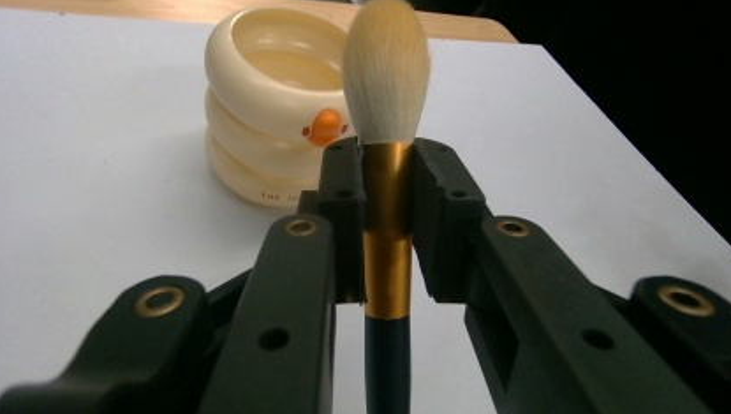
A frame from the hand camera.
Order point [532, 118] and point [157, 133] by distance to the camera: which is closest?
Point [157, 133].

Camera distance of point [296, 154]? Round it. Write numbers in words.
Nine inches.

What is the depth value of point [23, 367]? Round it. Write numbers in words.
Seven inches.

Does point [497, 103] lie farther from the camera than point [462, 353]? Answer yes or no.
Yes.

